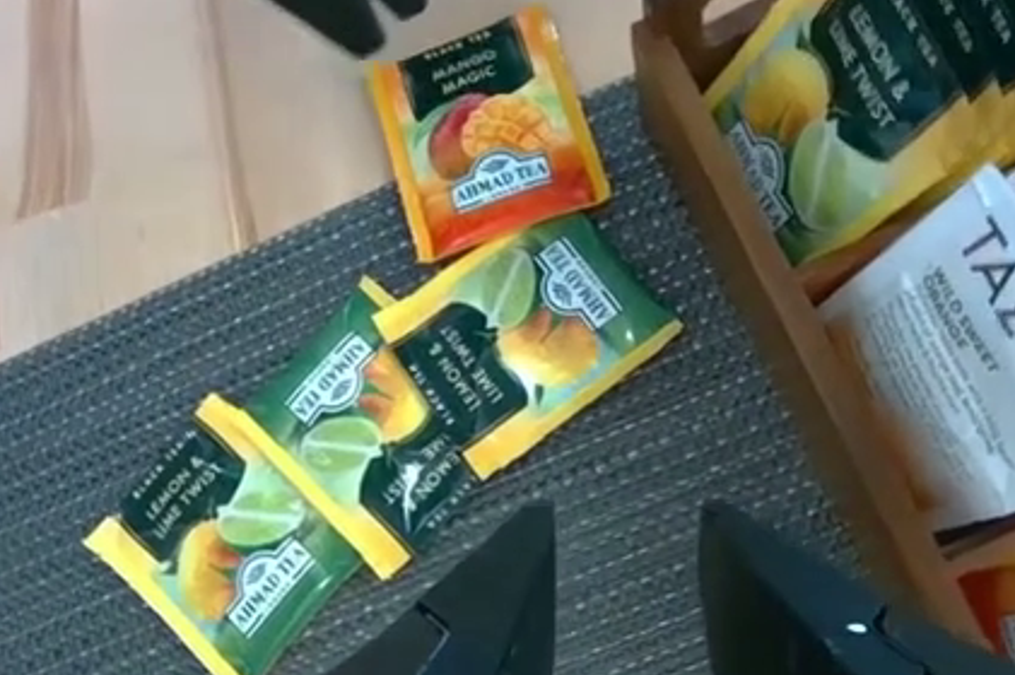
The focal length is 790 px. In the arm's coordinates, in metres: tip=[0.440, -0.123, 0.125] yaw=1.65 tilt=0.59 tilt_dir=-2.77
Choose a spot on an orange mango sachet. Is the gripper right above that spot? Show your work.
Orange mango sachet: at (483, 133)
Where the gripper would land: (683, 561)
Offset right in the image ~ -0.061 m
Offset up in the image ~ 0.137 m
Image right, in the arm's axes = (cos(yaw), sin(yaw)) = (cos(1.65), sin(1.65)) = (-0.079, 0.997)
Image up, in the arm's axes = (-sin(yaw), cos(yaw)) = (-0.997, -0.079)
Move = offset right * image right + offset up * image up = -0.061 * (-0.079, 0.997) + 0.137 * (-0.997, -0.079) = (-0.132, -0.072) m
Target = tip + move = (0.440, -0.123) + (-0.132, -0.072) = (0.308, -0.195) m
Distance to move = sqrt((-0.132)**2 + (-0.072)**2) = 0.150 m
Lined up (within 0.02 m)? 0.150 >= 0.02, so no
